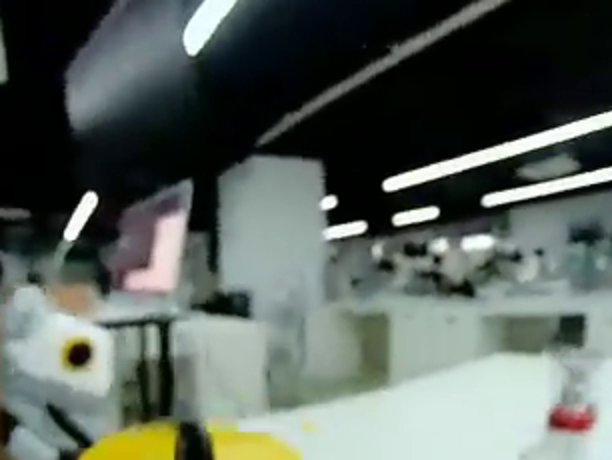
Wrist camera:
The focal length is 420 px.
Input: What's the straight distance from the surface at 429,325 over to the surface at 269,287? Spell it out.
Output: One hundred ninety-eight centimetres
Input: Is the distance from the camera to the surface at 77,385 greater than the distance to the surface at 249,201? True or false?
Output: False
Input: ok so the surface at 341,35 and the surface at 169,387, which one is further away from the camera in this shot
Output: The surface at 341,35
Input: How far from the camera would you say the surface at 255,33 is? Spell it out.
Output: Three hundred eighteen centimetres
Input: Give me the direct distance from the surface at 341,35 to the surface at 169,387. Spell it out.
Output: Three hundred eight centimetres
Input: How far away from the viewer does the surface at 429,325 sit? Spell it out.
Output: Three hundred ten centimetres
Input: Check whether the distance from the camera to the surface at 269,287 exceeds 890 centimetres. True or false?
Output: False
